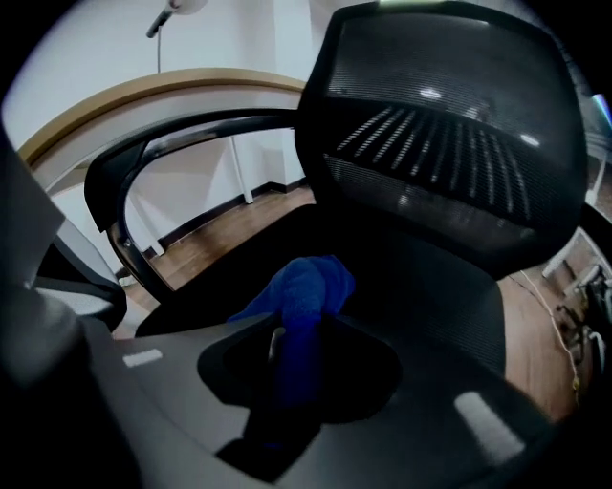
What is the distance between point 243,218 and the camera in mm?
1212

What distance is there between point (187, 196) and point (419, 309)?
143.4 centimetres

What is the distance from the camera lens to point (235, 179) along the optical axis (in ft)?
4.061

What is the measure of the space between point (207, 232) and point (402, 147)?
131.0cm

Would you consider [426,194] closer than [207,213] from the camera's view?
Yes

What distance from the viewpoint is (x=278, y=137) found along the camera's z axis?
1.153 meters

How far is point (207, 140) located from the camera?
5.86 inches

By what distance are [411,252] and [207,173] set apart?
1397mm

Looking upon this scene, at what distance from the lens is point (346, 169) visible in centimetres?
24.3

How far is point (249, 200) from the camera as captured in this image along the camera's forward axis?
139.2 centimetres

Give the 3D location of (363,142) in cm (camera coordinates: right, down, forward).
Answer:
(9.7, -16.1, 19.6)

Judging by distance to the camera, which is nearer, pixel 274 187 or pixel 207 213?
pixel 207 213

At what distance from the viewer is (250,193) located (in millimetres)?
1370

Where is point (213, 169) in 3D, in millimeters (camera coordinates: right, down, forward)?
(-757, -619, 1033)

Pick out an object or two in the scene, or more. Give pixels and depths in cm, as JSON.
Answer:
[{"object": "chair seat", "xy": [429, 287], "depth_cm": 16.9}, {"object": "blue cloth", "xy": [304, 285], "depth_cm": 10.4}]

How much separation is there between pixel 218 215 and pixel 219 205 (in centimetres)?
9.3

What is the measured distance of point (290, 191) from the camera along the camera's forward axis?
61.88 inches

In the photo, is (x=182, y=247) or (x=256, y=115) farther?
(x=182, y=247)
